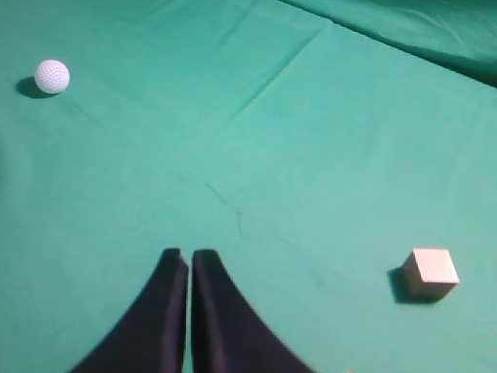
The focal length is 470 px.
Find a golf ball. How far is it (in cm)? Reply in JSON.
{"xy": [52, 76], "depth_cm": 56.3}
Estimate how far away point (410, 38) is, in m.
0.650
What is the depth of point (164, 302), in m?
0.087
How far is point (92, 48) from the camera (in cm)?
67.3
